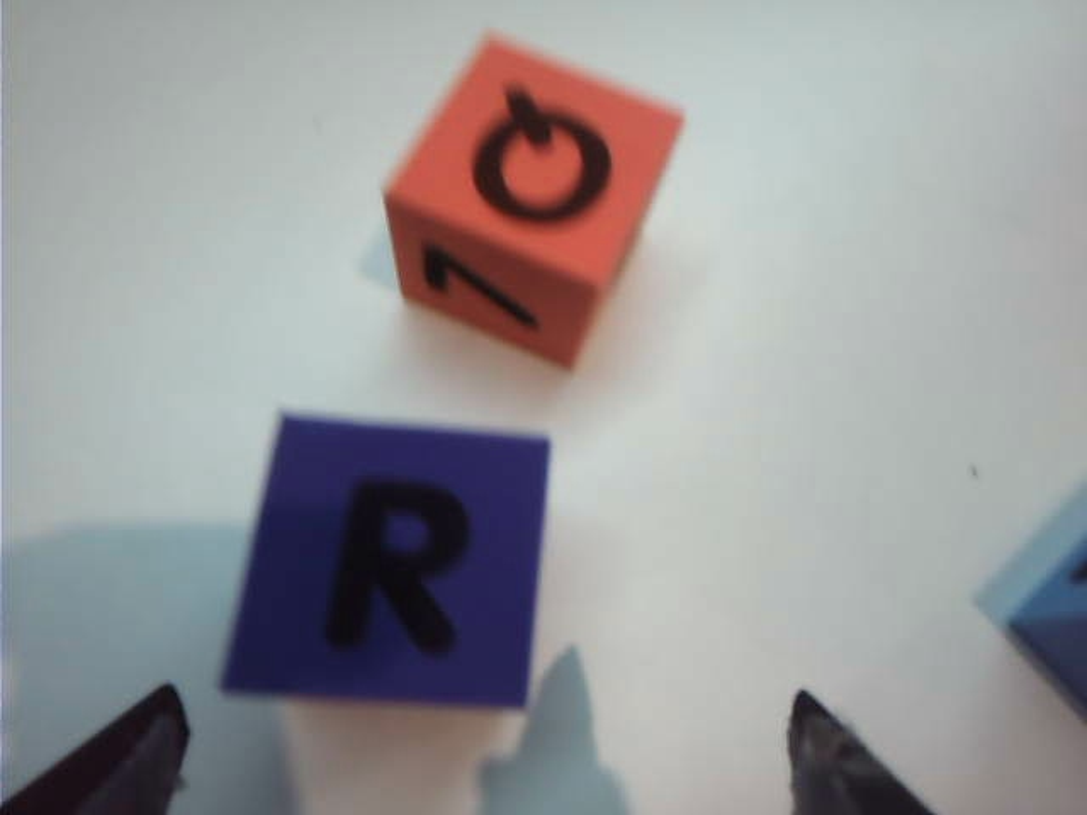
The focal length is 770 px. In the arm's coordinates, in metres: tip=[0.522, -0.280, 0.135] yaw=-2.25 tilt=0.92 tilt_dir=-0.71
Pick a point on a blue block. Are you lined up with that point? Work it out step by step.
Blue block: pixel (391, 581)
Spot straight below the gripper: (488, 724)
Gap right in the image: about -0.018 m
Gap up in the image: about 0.022 m
Image right, in the arm's axes = (cos(yaw), sin(yaw)) = (cos(-2.25), sin(-2.25)) = (-0.628, -0.778)
Image up, in the arm's axes = (-sin(yaw), cos(yaw)) = (0.778, -0.628)
Move = gap right * image right + gap up * image up = -0.018 * (-0.628, -0.778) + 0.022 * (0.778, -0.628) = (0.028, 0.000) m
New position = tip + move = (0.522, -0.280) + (0.028, 0.000) = (0.550, -0.280) m
Distance to move = sqrt(0.028^2 + 0.000^2) = 0.028 m
Lined up (within 0.02 m)? 0.028 >= 0.02, so no
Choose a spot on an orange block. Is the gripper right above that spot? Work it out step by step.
Orange block: pixel (518, 199)
Spot straight below the gripper: (488, 724)
Gap right in the image: about 0.000 m
Gap up in the image: about 0.103 m
Image right, in the arm's axes = (cos(yaw), sin(yaw)) = (cos(-2.25), sin(-2.25)) = (-0.628, -0.778)
Image up, in the arm's axes = (-sin(yaw), cos(yaw)) = (0.778, -0.628)
Move = gap right * image right + gap up * image up = 0.000 * (-0.628, -0.778) + 0.103 * (0.778, -0.628) = (0.080, -0.065) m
New position = tip + move = (0.522, -0.280) + (0.080, -0.065) = (0.602, -0.345) m
Distance to move = sqrt(0.080^2 + (-0.065)^2) = 0.103 m
Lined up (within 0.02 m)? 0.103 >= 0.02, so no
